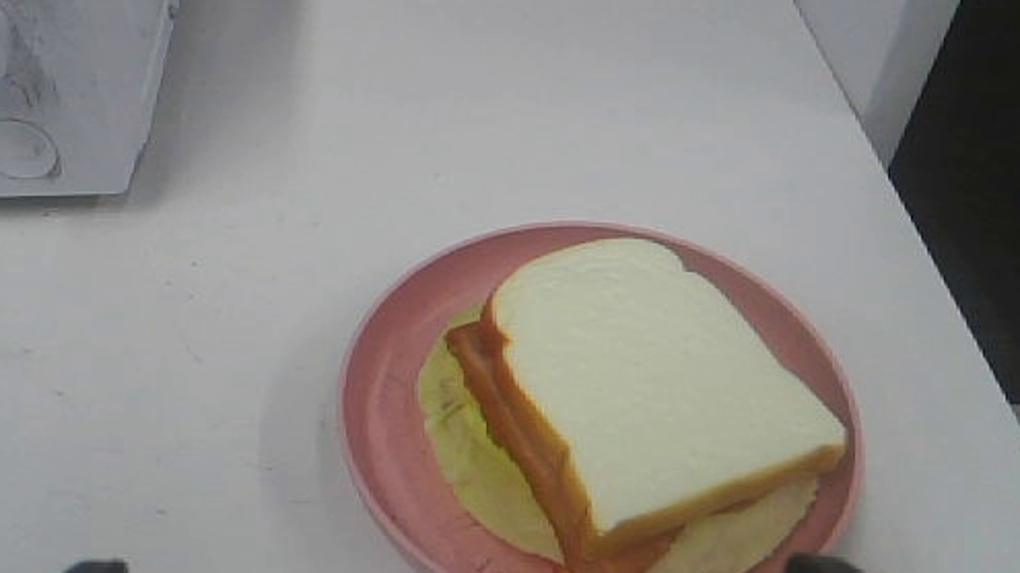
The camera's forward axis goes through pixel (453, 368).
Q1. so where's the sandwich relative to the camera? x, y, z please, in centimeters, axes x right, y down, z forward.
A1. (5.8, 0.9, 39.1)

